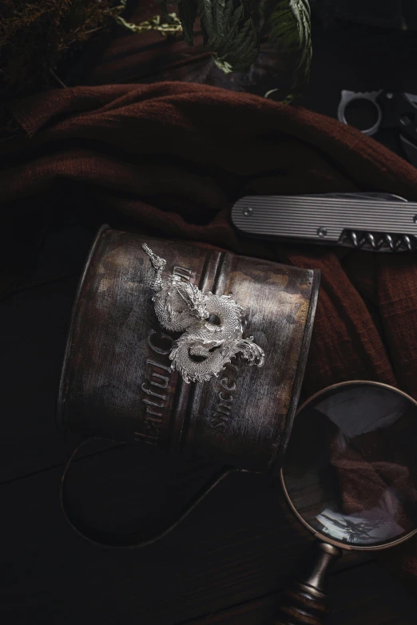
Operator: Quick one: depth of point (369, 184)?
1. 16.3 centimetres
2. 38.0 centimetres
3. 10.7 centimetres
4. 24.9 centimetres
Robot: 2
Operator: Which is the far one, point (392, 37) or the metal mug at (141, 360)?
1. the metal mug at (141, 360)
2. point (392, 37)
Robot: 2
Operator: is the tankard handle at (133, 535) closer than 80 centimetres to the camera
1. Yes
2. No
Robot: 1
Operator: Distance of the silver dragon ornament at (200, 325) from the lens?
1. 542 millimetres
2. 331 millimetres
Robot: 2
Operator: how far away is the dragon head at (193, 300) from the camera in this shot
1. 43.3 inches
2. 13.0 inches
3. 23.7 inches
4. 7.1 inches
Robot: 2
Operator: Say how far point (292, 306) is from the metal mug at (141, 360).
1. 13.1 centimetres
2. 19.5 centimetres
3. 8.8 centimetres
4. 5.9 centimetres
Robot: 4
